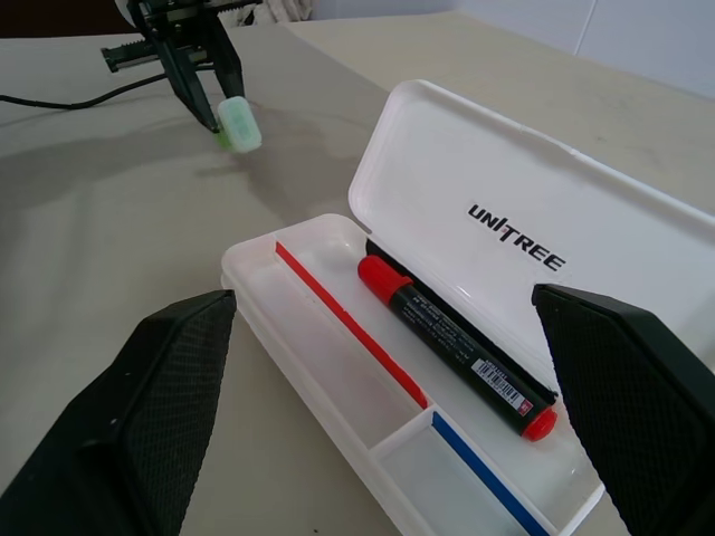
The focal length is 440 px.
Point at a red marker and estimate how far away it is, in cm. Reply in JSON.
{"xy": [512, 399], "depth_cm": 18.5}
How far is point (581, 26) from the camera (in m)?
0.65
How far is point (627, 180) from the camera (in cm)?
16.2
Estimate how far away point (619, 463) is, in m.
0.07
